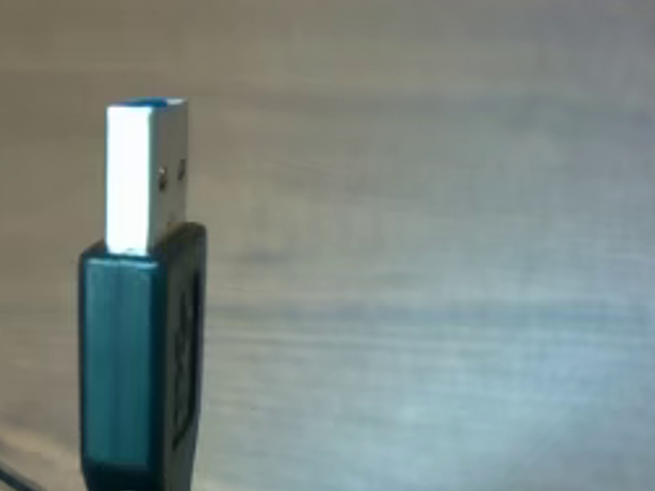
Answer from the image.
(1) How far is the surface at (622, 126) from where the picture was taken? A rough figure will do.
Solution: 17 inches
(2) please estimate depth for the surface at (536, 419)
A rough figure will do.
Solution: 16 inches
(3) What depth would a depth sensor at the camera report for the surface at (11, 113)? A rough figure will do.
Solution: 20 inches
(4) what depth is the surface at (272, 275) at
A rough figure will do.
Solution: 18 inches
